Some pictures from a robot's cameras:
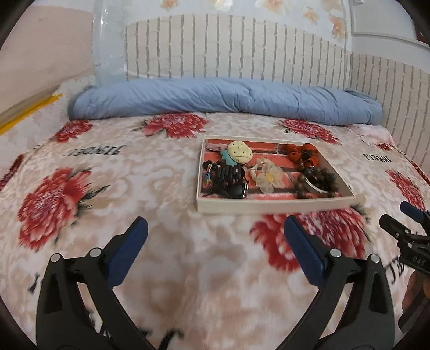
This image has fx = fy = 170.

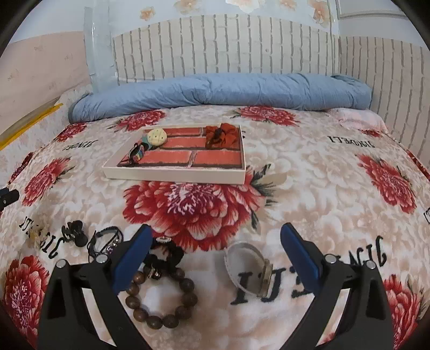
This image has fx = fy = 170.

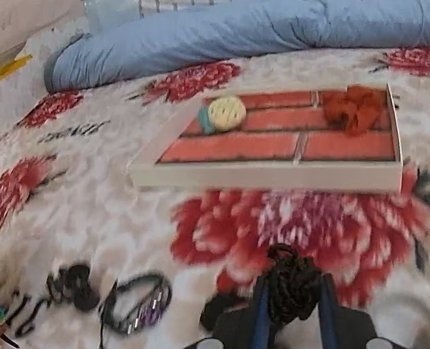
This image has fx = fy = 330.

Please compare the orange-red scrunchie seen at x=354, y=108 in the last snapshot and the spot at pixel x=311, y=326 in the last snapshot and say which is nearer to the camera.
Pretty sure it's the spot at pixel x=311, y=326 in the last snapshot.
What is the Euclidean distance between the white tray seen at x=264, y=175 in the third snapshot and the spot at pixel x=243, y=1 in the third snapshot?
I get 863 millimeters.
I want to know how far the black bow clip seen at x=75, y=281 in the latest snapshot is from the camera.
That's 284 millimeters.
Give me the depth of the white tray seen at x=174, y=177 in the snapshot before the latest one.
The white tray seen at x=174, y=177 in the snapshot before the latest one sits about 325 millimeters away.
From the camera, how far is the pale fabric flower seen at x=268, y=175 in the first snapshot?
Estimated at 325 millimeters.
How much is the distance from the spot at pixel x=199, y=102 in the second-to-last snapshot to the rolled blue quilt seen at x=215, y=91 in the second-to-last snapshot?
I'd say 101 millimeters.
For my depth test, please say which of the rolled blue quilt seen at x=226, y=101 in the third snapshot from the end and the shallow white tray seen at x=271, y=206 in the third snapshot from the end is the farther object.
Probably the rolled blue quilt.
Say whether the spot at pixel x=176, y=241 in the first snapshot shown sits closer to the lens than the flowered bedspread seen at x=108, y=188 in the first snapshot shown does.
Yes
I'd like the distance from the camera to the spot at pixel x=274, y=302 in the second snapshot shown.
149 millimeters.
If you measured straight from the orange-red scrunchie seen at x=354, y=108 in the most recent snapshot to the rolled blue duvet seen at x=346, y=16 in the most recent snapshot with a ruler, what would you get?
Looks like 468 millimeters.
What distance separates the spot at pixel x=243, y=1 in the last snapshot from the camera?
Maybe 996 millimeters.
